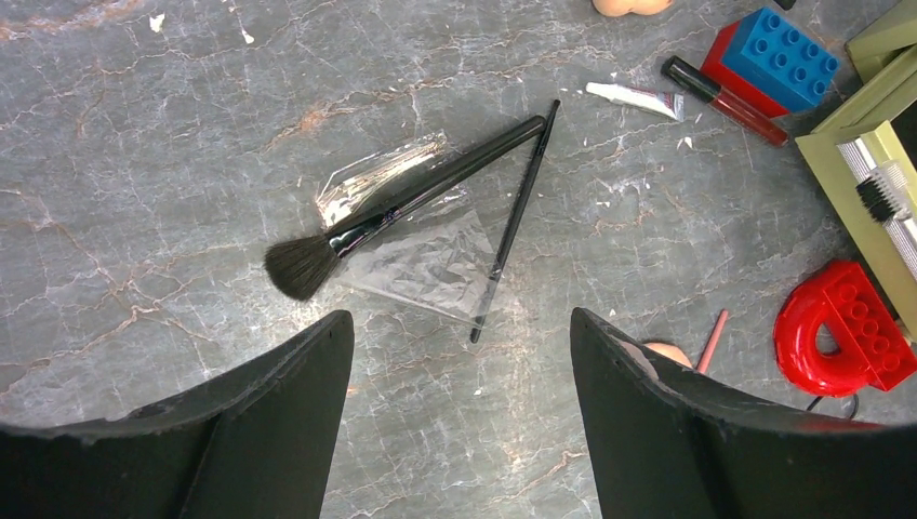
Approaching the large black brush at pixel (411,199) to sweep it apart from the white tube at pixel (639,100): come at it from the left or right, in camera terms?
Answer:
Right.
If the image were wrongly displayed as its mirror image, which way would one look from the dark red tube at pixel (726,100) to find the thin black brush at pixel (513,227), right or left?
Answer:
Right.
Is the thin black brush at pixel (513,227)'s pixel column index in the image higher than the dark red tube at pixel (726,100)'s?
Answer:
No.
Suppose the large black brush at pixel (411,199) and the white tube at pixel (639,100) swapped spots. In the image, which side of the large black brush at pixel (411,199) would the white tube at pixel (639,100) then be on: left or right?
Answer:
Left.
Starting a slow upward pan at the bottom of the picture, which would a viewer see before the other: the dark red tube at pixel (726,100) or the large black brush at pixel (411,199)?
Answer:
The large black brush.
